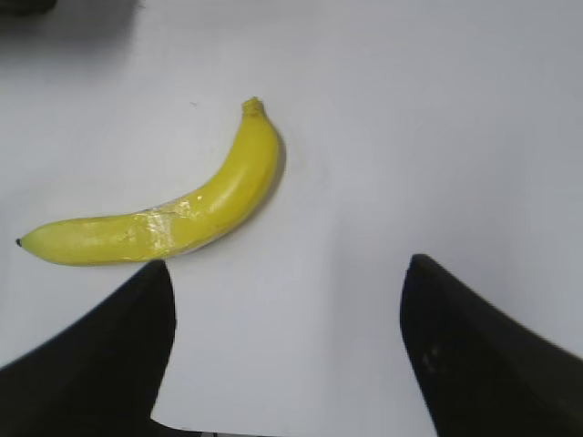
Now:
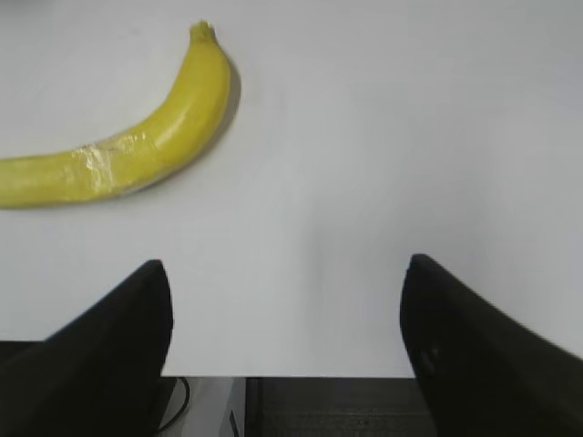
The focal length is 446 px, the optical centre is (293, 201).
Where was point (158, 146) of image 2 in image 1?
[212, 210]
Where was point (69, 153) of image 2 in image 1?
[132, 216]
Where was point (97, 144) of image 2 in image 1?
[158, 208]
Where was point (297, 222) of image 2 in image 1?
[337, 281]
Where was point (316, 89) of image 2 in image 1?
[356, 157]
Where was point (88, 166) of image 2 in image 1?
[149, 228]
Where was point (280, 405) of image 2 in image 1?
out of view
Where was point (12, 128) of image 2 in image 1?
[81, 191]
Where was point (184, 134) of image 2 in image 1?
[236, 200]
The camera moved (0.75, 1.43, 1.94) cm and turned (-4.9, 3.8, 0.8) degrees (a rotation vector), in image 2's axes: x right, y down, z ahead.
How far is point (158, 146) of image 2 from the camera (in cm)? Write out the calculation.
Same point in image 1: (212, 210)
Lens distortion: small
Without the rotation = (212, 210) rotated by (4.9, -3.8, -0.8) degrees = (181, 173)
Shift in y = 173 - 146 = 27 px
Pixels from centre = 173 - 201 = -28 px
Depth = (focal length * move down - pixels from centre * move ahead) / shift = (446 * 1.43 - (-28) * 1.94) / 27 = (637.78 - (-54.32)) / 27 = 692.1 / 27 = 25.6 cm
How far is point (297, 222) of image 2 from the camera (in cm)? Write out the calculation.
Same point in image 1: (337, 281)
Lens distortion: small
Without the rotation = (337, 281) rotated by (4.9, -3.8, -0.8) degrees = (308, 241)
Shift in y = 241 - 222 = 19 px
Pixels from centre = 241 - 201 = 40 px
Depth = (focal length * move down - pixels from centre * move ahead) / shift = (446 * 1.43 - 40 * 1.94) / 19 = (637.78 - 77.6) / 19 = 560.18 / 19 = 29.5 cm
